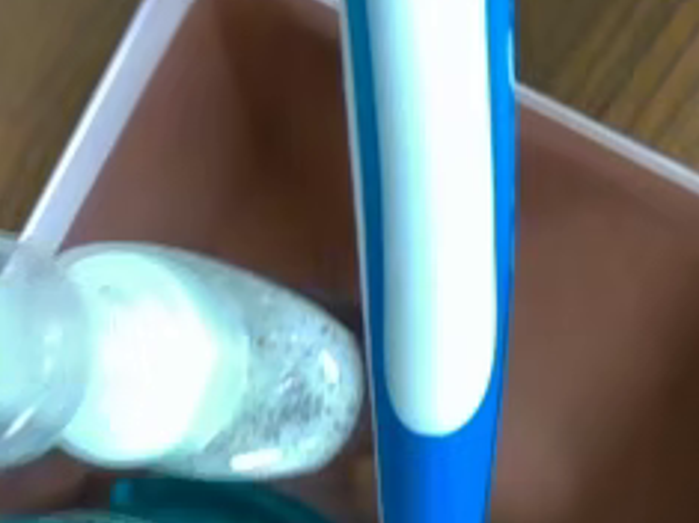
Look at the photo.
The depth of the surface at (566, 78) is twelve inches.
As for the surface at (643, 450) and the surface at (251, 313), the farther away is the surface at (643, 450).
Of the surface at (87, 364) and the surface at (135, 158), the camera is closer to the surface at (87, 364).
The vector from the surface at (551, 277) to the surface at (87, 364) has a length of six inches.
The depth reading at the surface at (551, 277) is eleven inches.
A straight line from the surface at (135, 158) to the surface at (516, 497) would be six inches long.
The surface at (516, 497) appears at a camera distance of eleven inches.
